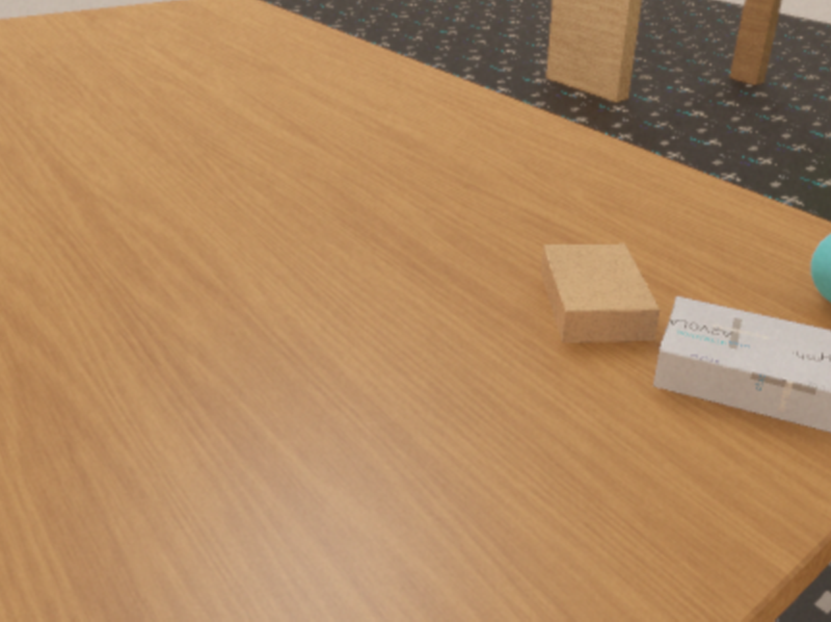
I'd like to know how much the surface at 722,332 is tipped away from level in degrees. 0
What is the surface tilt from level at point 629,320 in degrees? 89
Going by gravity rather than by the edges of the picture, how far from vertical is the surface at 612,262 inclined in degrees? 90
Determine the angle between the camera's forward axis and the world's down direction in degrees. 56
